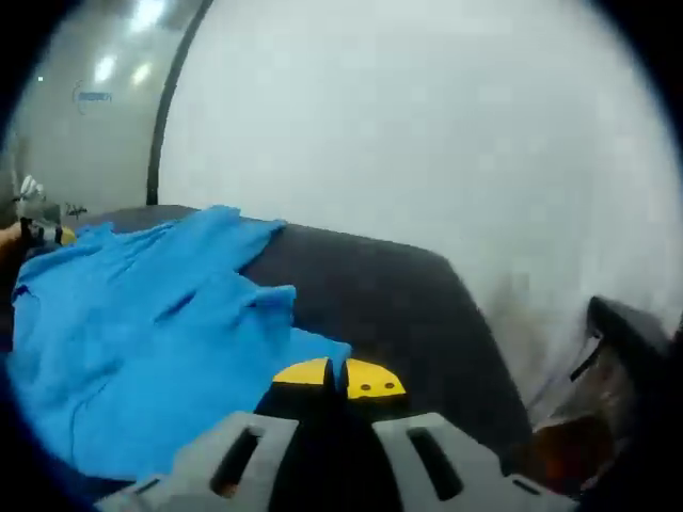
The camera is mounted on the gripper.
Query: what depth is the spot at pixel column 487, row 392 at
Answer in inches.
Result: About 4.7 inches
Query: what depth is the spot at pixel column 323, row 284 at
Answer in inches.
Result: About 10.9 inches
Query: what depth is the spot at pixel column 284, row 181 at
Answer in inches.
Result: About 24.9 inches
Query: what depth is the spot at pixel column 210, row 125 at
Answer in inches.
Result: About 25.8 inches
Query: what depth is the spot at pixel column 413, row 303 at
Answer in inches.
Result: About 10.0 inches
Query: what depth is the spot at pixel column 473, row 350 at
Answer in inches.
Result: About 6.8 inches
